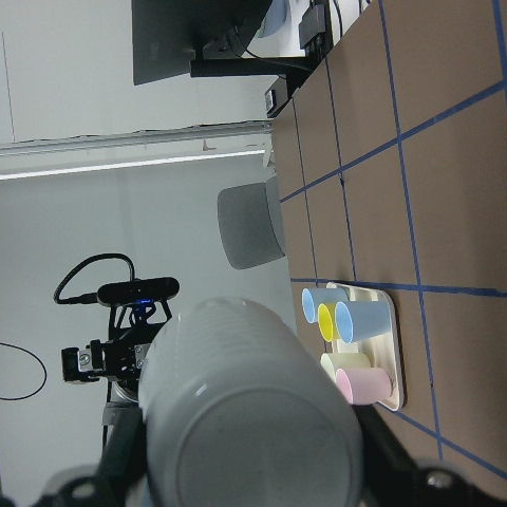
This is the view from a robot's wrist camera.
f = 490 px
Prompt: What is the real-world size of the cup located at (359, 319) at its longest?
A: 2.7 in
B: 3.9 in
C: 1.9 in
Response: B

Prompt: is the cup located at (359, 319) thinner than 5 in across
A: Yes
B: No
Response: A

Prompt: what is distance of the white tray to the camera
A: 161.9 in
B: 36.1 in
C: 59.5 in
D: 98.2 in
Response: B

